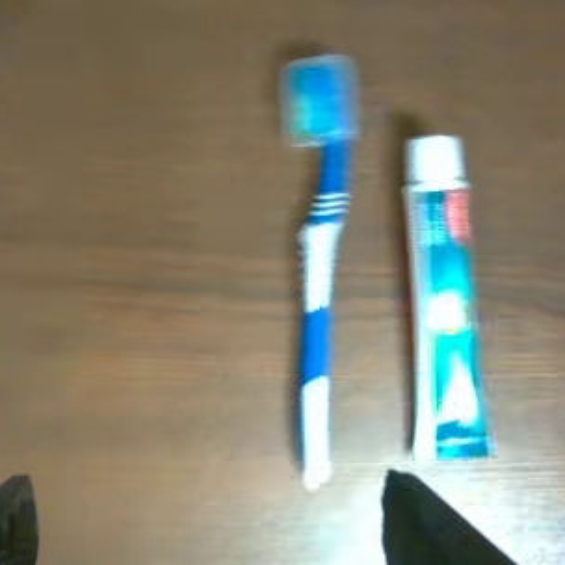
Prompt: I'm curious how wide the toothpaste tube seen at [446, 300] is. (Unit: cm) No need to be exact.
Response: 3 centimetres.

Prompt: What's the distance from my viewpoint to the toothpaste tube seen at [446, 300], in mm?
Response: 258 millimetres.

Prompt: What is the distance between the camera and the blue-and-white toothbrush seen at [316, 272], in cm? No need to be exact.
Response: 26 centimetres.

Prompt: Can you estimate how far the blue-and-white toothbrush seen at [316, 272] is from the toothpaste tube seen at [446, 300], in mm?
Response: 57 millimetres.

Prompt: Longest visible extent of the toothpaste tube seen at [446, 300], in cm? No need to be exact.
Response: 14 centimetres.

